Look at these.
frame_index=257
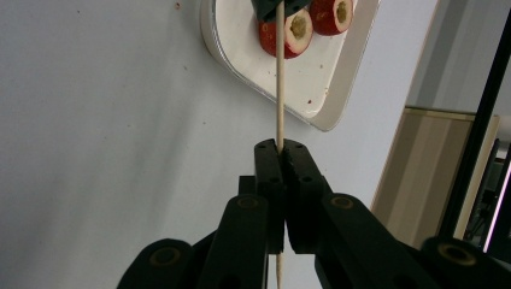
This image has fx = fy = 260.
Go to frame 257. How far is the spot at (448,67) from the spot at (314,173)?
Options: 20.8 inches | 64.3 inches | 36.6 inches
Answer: 64.3 inches
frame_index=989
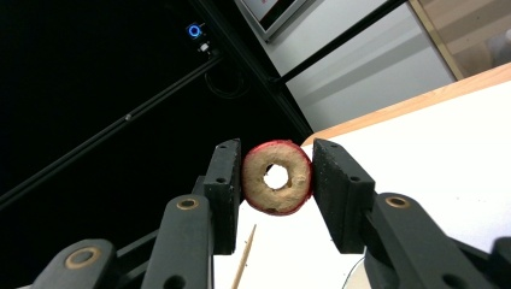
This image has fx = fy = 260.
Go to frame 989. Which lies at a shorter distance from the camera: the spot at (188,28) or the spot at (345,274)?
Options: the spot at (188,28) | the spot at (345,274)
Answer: the spot at (345,274)
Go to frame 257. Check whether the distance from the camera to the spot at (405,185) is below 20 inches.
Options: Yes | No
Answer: No
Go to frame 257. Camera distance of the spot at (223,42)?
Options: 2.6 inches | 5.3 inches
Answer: 5.3 inches
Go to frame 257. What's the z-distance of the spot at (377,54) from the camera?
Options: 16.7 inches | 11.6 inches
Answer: 11.6 inches
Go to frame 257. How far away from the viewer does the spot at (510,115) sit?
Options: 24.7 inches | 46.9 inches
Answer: 46.9 inches
